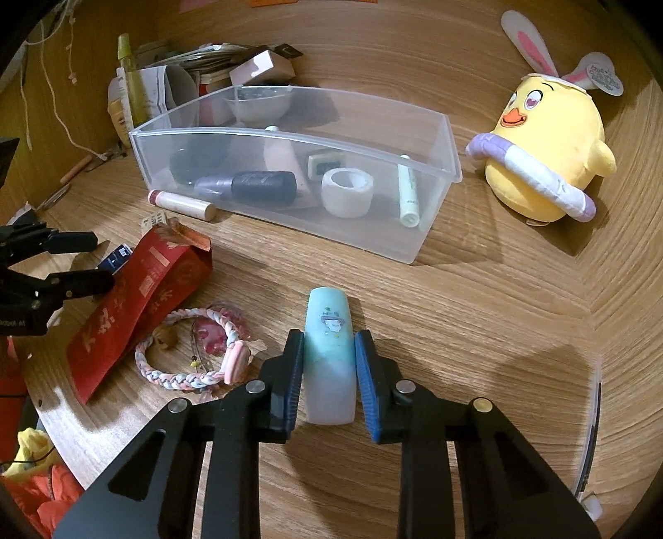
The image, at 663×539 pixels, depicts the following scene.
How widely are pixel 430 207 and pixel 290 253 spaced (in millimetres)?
94

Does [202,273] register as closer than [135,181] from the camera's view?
Yes

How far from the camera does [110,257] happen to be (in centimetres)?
15.0

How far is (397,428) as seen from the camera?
2.51 inches

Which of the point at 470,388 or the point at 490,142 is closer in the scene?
the point at 470,388

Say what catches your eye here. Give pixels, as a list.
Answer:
- clear bin (387, 231)

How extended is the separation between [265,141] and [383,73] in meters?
0.276

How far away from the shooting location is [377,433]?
6.4cm

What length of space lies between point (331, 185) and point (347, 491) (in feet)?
0.523

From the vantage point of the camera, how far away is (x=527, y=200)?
0.183 metres

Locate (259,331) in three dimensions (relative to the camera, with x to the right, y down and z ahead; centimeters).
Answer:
(-3.7, 3.1, 13.4)

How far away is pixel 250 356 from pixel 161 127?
22.3 centimetres

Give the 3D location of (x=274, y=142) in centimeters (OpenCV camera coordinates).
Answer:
(-3.0, -7.6, 13.0)

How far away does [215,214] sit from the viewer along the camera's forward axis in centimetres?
19.5

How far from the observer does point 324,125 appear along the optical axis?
25.7 centimetres

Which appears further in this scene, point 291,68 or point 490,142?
point 291,68

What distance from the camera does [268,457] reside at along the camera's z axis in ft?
0.303

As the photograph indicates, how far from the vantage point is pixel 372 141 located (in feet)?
0.832
